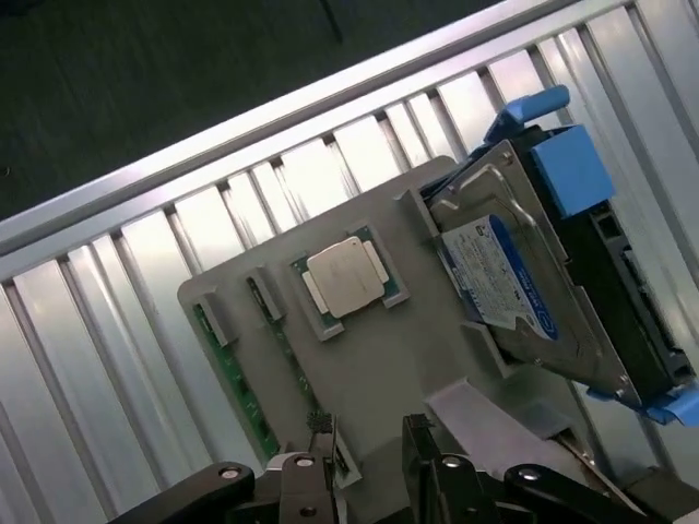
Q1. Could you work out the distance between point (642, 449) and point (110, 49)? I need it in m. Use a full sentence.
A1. Taking depth into account, point (642, 449) and point (110, 49) are 1.389 m apart.

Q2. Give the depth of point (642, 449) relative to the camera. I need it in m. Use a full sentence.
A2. Measured from the camera, point (642, 449) is 0.299 m away.

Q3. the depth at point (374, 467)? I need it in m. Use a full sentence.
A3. From the lens, point (374, 467) is about 0.282 m away.

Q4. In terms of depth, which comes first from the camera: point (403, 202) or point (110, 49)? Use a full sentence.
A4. Checking point (403, 202) against point (110, 49), the one with less depth is point (403, 202).

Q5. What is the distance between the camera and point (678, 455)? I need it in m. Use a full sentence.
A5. Measured from the camera, point (678, 455) is 0.300 m away.

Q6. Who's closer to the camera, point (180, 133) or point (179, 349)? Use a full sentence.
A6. Between point (180, 133) and point (179, 349), the one closer to the camera is point (179, 349).

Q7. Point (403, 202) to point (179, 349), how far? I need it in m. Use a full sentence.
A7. A straight line from point (403, 202) to point (179, 349) would be 0.178 m long.

